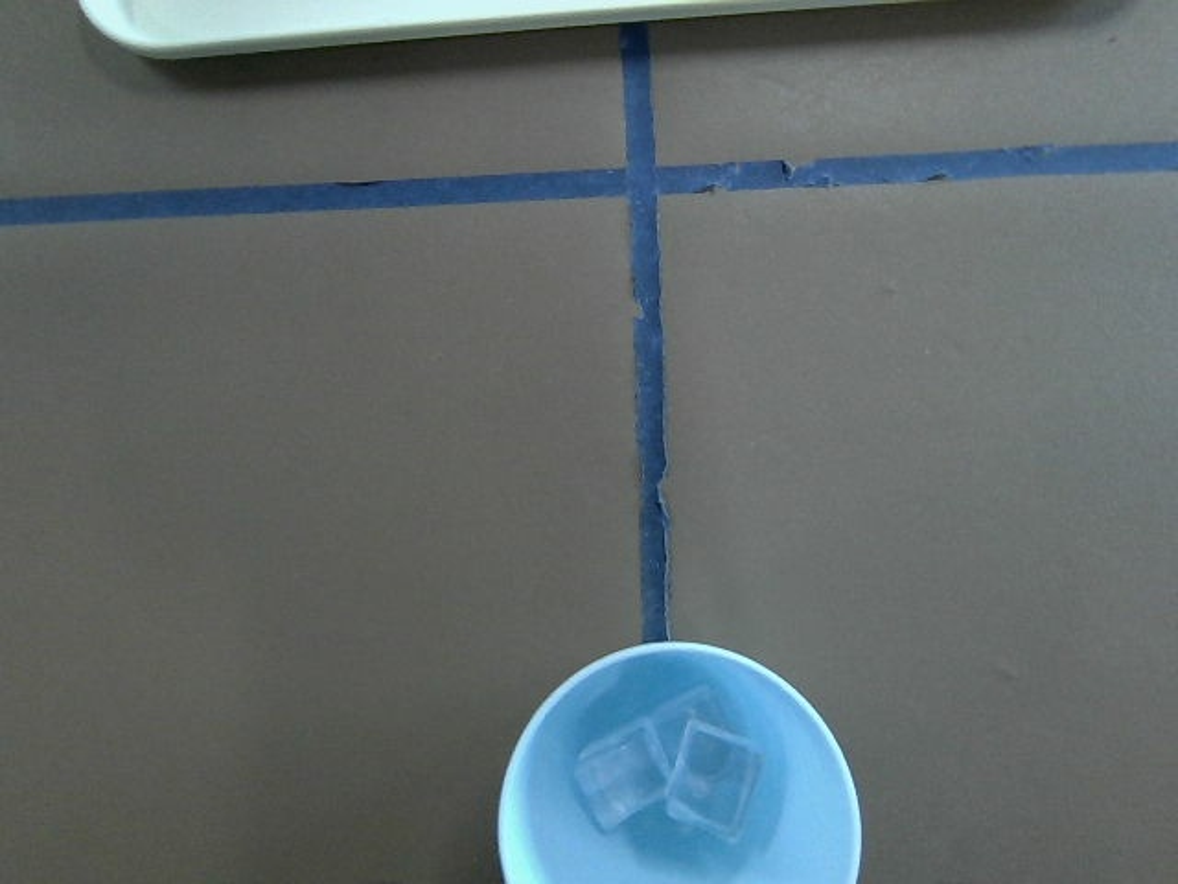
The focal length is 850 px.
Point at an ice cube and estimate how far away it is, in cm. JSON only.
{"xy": [718, 765], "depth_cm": 24.7}
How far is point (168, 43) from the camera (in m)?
0.29
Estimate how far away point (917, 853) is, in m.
0.26
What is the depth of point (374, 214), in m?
0.29
